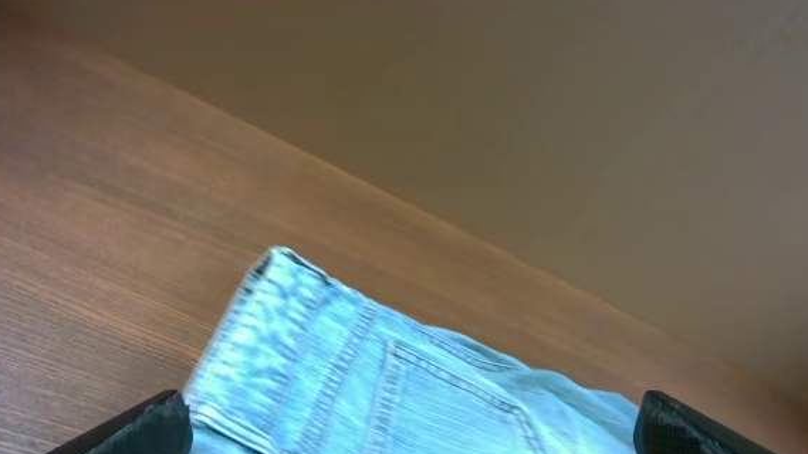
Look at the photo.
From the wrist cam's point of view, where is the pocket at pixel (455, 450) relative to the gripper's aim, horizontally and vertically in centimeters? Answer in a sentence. The offset is 2.7 cm to the right and 19.5 cm down.
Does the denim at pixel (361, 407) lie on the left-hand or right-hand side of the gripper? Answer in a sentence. I'd say left.
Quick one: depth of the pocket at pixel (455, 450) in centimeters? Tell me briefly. Close to 32.2 cm.
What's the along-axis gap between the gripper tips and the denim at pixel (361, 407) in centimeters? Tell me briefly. Approx. 16.4 cm.
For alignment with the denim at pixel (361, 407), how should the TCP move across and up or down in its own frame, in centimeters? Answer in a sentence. The sideways and vertical offset from the gripper's axis to the denim at pixel (361, 407) is 3.7 cm to the left and 16.2 cm down.
